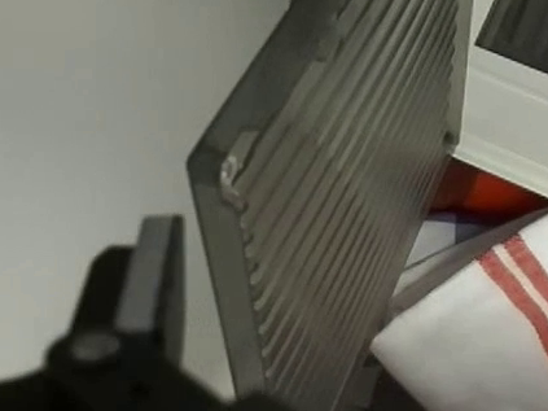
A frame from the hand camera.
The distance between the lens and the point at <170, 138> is 32 in.
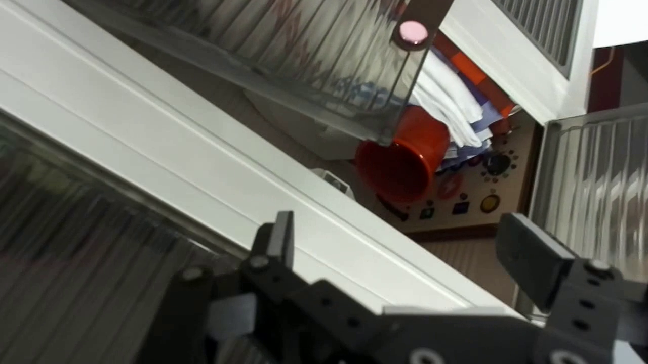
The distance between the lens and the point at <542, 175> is 14 in.
